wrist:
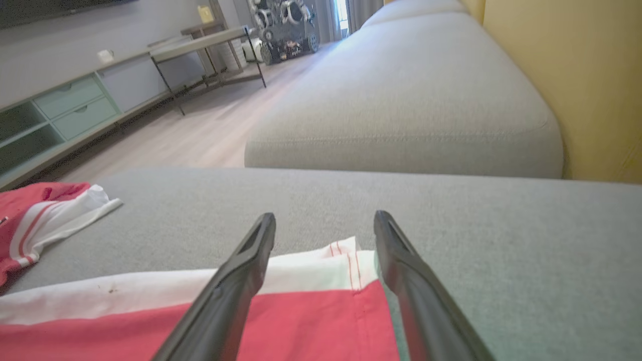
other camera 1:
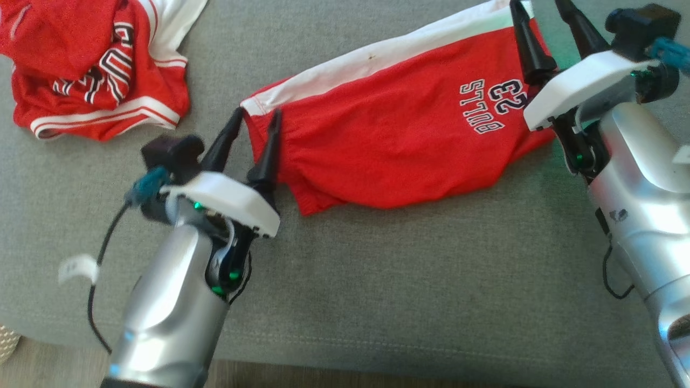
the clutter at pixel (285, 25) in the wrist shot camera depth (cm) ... 285
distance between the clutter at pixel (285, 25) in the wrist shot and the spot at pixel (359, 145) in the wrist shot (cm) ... 317
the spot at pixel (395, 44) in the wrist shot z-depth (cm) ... 72
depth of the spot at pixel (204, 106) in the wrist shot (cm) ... 211
